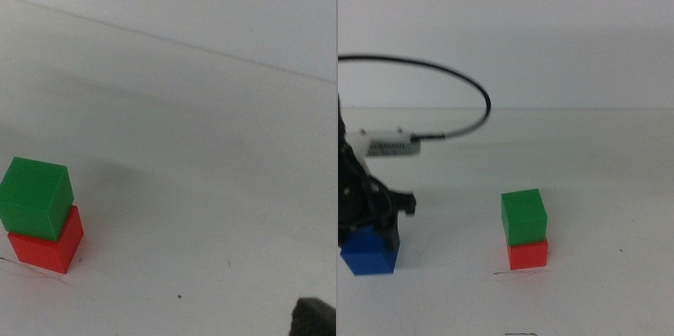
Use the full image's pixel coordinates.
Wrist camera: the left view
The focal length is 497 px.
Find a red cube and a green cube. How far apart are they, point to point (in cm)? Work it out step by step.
Red cube: at (49, 244), depth ≈ 44.5 cm
Green cube: at (33, 196), depth ≈ 41.1 cm
Offset across the image ≈ 4.4 cm
Depth offset = 44.5 − 41.1 = 3.4 cm
Distance = √(offset across the image² + depth offset²) = √(4.4² + 3.4²) = 5.6 cm
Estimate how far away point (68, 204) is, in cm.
44.6
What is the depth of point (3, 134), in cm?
60.1
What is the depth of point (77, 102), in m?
0.623
